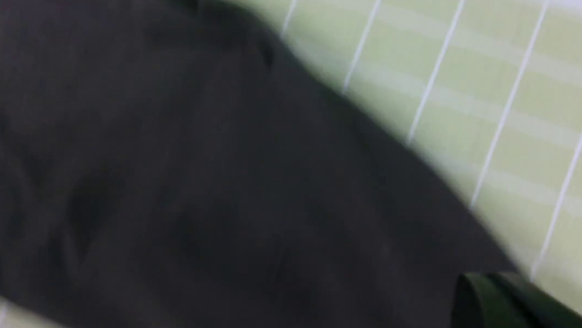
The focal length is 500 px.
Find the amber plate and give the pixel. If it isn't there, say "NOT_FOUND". NOT_FOUND
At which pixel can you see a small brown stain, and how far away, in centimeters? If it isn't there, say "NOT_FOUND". NOT_FOUND
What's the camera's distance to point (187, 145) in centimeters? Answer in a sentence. It's about 30.1 centimeters away.
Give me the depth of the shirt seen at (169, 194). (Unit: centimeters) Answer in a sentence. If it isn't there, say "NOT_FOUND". It's 29.7 centimeters away.
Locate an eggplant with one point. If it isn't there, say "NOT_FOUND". NOT_FOUND
